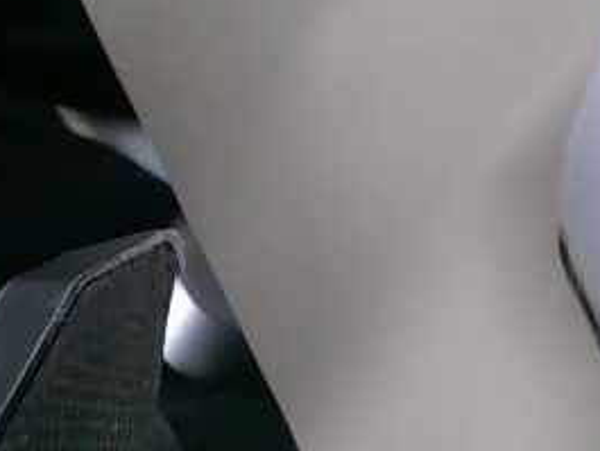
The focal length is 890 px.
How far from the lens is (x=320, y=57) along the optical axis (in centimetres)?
20.8

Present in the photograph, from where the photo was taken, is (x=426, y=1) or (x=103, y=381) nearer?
(x=103, y=381)

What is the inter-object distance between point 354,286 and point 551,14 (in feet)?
0.219

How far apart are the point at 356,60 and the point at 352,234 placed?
0.041 m

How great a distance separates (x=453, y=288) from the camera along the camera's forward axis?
0.534ft

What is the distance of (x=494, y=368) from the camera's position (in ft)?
0.499

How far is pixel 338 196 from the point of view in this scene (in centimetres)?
19.3

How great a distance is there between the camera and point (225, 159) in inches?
8.90

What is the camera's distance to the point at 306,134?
205 millimetres

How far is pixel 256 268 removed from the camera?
207 mm

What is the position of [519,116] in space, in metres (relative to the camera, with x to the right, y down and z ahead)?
(0.041, -0.020, 0.161)

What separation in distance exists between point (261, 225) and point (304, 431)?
50mm

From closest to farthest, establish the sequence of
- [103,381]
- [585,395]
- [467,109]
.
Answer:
[103,381], [585,395], [467,109]

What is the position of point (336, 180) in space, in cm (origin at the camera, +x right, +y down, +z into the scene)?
(0.8, -1.0, 19.4)

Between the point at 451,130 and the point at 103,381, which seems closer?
the point at 103,381

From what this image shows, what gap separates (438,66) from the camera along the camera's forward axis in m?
0.179

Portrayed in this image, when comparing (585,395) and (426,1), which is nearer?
(585,395)

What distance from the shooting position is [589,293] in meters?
0.130

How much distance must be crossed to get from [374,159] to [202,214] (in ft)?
0.193

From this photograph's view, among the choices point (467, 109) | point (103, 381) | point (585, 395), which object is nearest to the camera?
point (103, 381)

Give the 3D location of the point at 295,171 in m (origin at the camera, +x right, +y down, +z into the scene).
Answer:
(0.000, -0.012, 0.205)

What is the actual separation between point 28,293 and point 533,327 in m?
0.093
